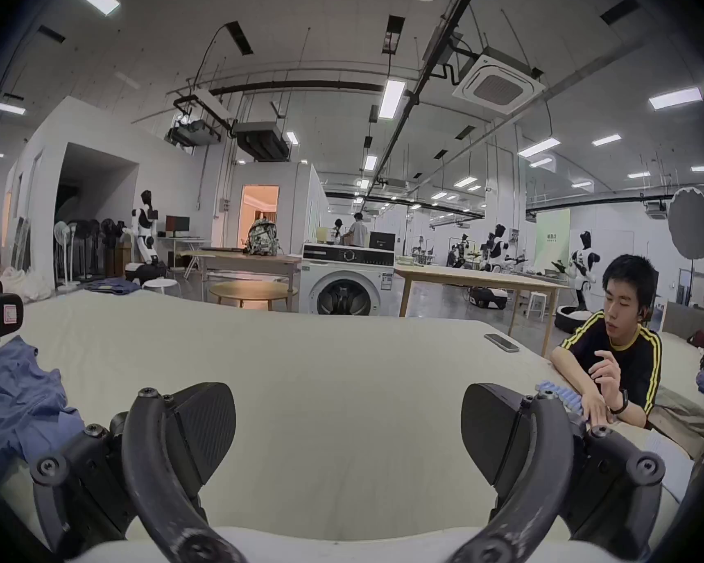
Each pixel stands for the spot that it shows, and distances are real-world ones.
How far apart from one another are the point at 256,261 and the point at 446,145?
29.436 ft

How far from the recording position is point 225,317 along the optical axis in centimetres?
79.4

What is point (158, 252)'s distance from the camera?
162.13 inches

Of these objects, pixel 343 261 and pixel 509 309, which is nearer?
pixel 343 261

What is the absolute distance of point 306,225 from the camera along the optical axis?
6397 mm

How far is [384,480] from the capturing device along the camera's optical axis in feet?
0.798

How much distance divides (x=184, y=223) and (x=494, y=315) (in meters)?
6.879

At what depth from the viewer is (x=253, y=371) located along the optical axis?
48.2 centimetres

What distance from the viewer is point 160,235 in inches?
164.41

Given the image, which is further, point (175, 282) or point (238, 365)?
point (175, 282)

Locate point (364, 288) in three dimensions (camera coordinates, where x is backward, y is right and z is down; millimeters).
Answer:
(-1502, 82, 48)

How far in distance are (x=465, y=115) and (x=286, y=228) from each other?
20.636 ft

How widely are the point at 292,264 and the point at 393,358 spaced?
3.566 feet

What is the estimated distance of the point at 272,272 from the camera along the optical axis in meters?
1.563

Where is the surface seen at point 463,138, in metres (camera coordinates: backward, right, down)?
(-6.752, 4.054, -5.120)

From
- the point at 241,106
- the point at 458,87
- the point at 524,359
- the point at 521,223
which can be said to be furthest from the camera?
the point at 521,223

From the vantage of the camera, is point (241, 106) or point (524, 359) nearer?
point (524, 359)

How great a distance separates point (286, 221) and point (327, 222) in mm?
2523

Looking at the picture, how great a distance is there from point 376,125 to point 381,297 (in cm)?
756.4

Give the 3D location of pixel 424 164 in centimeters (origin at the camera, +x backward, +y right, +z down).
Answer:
(-830.5, 295.0, -466.4)

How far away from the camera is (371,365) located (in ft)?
1.915

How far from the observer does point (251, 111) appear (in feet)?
18.505

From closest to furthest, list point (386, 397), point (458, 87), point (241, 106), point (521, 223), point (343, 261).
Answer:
point (386, 397)
point (343, 261)
point (458, 87)
point (241, 106)
point (521, 223)
